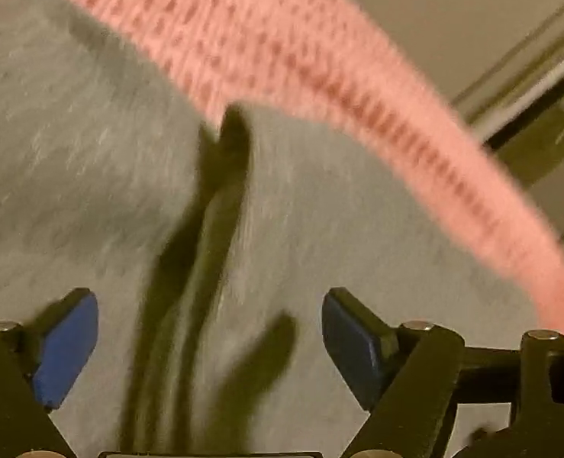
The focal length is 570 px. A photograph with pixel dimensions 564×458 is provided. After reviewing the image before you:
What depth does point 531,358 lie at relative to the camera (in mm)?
88

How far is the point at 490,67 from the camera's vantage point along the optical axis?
1887 millimetres

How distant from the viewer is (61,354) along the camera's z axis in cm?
10.3

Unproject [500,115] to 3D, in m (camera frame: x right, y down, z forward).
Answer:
(0.709, -0.343, 1.693)

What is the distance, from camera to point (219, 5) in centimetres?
34.1

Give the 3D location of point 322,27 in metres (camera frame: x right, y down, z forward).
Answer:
(0.036, -0.166, 0.446)

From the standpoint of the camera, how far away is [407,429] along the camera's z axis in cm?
7.3

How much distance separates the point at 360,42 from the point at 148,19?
0.263 metres

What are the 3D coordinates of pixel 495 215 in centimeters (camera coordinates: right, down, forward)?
(21.5, -0.9, 53.9)

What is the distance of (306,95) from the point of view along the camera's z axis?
0.365m

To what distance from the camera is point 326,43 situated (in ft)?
1.423

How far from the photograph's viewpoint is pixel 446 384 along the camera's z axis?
8.4 centimetres

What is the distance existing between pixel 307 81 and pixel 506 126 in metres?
1.523

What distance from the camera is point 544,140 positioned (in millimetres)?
1680
